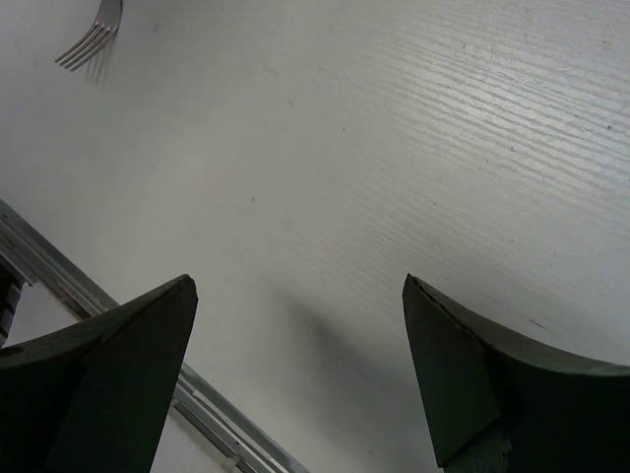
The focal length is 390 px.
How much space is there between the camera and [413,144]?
0.656 ft

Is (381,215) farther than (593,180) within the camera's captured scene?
Yes

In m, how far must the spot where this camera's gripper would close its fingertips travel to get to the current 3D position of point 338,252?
0.077

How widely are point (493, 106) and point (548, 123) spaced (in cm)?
2.5

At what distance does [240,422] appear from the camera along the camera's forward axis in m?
0.264

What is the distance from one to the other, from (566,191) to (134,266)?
28.5cm

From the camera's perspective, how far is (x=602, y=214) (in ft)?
0.550

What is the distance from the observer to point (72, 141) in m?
0.316

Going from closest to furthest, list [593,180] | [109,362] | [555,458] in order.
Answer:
1. [555,458]
2. [109,362]
3. [593,180]

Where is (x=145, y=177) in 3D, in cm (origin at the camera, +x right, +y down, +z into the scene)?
(-12.6, -4.8, 28.4)

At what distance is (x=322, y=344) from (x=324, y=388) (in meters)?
0.028

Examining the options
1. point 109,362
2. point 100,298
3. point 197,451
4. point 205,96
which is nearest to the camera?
point 109,362

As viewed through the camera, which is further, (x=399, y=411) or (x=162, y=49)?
(x=162, y=49)

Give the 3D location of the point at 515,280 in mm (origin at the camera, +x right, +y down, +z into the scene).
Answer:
(96, 18, 185)

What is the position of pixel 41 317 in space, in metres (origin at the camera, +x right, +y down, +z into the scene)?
(-0.250, 0.069, 0.348)

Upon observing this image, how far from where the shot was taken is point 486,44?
0.597 feet

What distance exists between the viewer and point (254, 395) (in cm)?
25.7

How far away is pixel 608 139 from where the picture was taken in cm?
16.5

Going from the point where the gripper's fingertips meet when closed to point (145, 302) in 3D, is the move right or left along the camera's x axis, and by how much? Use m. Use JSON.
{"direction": "left", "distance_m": 0.043}

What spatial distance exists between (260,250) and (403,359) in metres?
0.107

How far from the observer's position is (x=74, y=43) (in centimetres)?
30.6

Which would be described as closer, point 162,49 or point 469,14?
point 469,14

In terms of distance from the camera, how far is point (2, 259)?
1.214 feet

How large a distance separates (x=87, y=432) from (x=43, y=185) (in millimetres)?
336

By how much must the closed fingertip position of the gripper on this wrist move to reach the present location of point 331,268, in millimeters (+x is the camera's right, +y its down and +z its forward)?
(16, -1, 76)

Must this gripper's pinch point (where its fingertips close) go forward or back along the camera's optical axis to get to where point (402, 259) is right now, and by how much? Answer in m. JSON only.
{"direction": "forward", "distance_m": 0.058}

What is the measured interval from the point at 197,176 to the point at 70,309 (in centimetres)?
18.2
